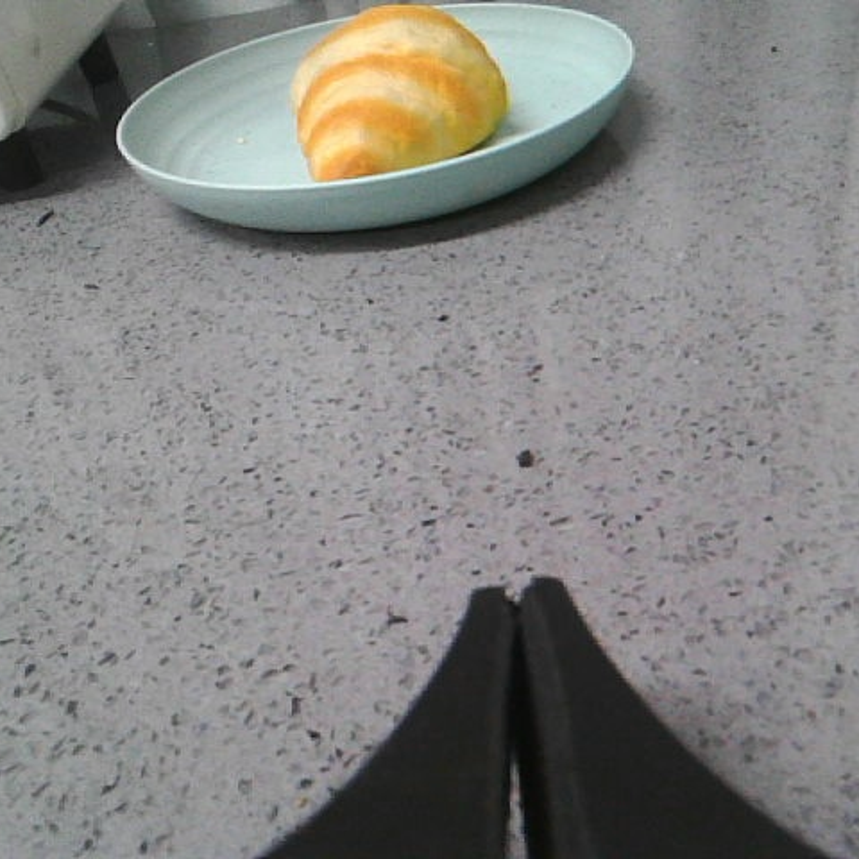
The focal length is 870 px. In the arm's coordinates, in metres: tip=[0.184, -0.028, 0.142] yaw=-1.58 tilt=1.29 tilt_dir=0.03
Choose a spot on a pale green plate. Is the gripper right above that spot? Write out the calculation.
Pale green plate: pixel (213, 153)
Where the gripper would land: (562, 794)
Gap right in the picture ≈ -0.130 m
Gap up in the picture ≈ 0.293 m
Picture right, in the arm's axes = (cos(yaw), sin(yaw)) = (cos(-1.58), sin(-1.58)) = (-0.009, -1.000)
Picture up, in the arm's axes = (-sin(yaw), cos(yaw)) = (1.000, -0.009)
Move = gap right × picture right + gap up × picture up = -0.130 × (-0.009, -1.000) + 0.293 × (1.000, -0.009) = (0.294, 0.127) m
New position = tip + move = (0.184, -0.028) + (0.294, 0.127) = (0.478, 0.099) m
Distance to move = √(0.294² + 0.127²) = 0.320 m
Lined up (within 0.02 m)? 0.320 ≥ 0.02, so no
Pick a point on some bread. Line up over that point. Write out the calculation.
Bread: pixel (398, 90)
Where the gripper would land: (562, 794)
Gap right in the picture ≈ -0.039 m
Gap up in the picture ≈ 0.246 m
Picture right, in the arm's axes = (cos(yaw), sin(yaw)) = (cos(-1.58), sin(-1.58)) = (-0.009, -1.000)
Picture up, in the arm's axes = (-sin(yaw), cos(yaw)) = (1.000, -0.009)
Move = gap right × picture right + gap up × picture up = -0.039 × (-0.009, -1.000) + 0.246 × (1.000, -0.009) = (0.246, 0.037) m
New position = tip + move = (0.184, -0.028) + (0.246, 0.037) = (0.430, 0.009) m
Distance to move = √(0.246² + 0.037²) = 0.249 m
Lined up to begin with (within 0.02 m)? 0.249 ≥ 0.02, so no
